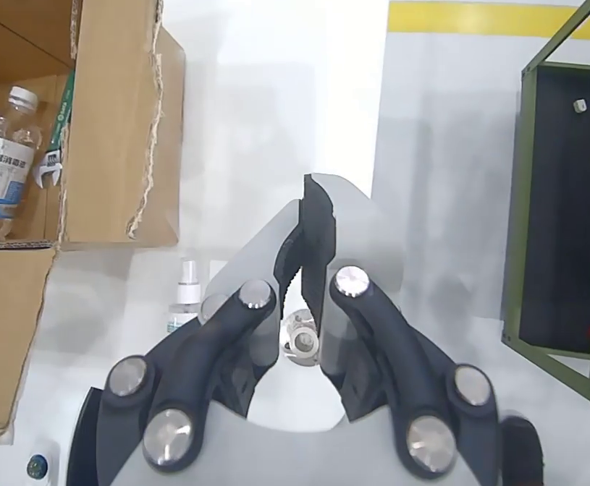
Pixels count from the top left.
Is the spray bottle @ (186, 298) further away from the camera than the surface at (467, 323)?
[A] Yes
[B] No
B

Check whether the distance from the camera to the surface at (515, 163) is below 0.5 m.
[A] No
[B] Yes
A

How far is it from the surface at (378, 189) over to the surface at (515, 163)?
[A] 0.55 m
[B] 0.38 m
B

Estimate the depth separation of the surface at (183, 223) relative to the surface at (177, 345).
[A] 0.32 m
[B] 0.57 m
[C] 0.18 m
A

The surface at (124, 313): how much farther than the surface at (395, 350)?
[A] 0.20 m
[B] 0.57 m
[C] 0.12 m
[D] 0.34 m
D

